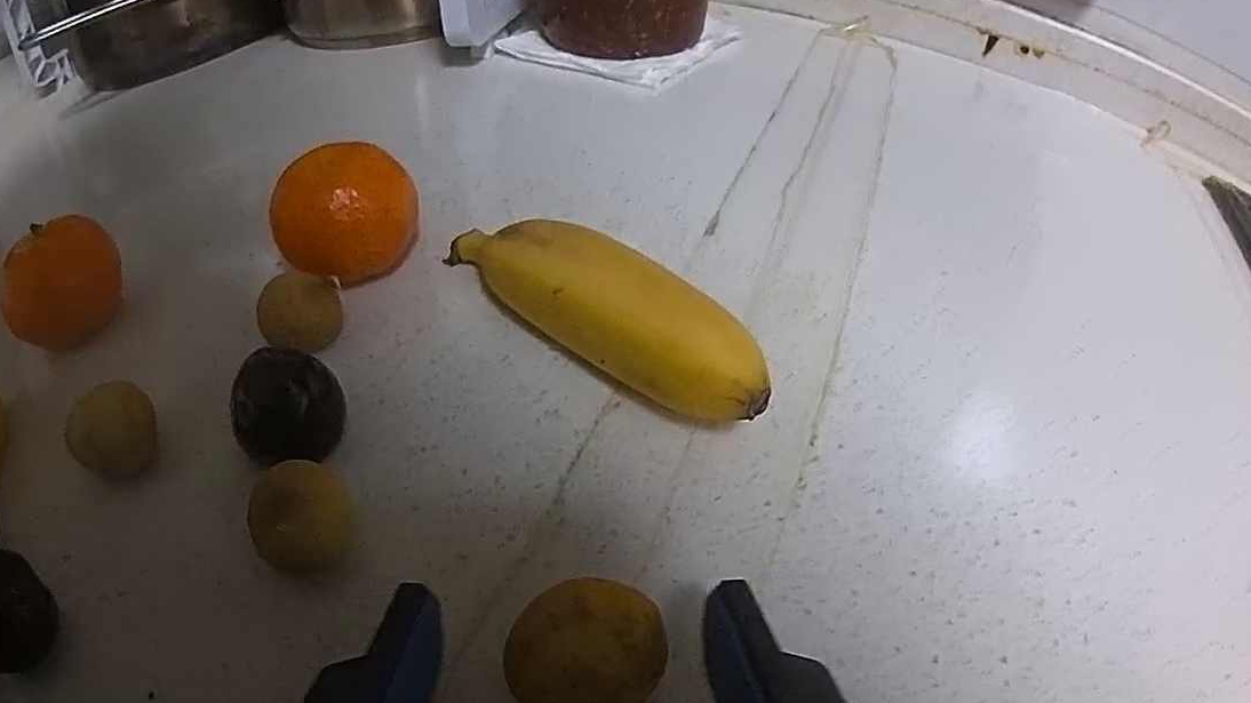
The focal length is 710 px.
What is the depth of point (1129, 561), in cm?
13.2
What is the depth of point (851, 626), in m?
0.130
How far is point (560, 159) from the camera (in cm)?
25.2
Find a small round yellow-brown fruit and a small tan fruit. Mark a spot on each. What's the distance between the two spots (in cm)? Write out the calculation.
Small round yellow-brown fruit: at (589, 652), depth ≈ 10.7 cm
Small tan fruit: at (112, 434), depth ≈ 14.8 cm
Difference across the image ≈ 12.1 cm
Depth difference = 14.8 - 10.7 = 4.1 cm
Total distance = √(difference across the image² + depth difference²) = √(12.1² + 4.1²) = 12.8 cm
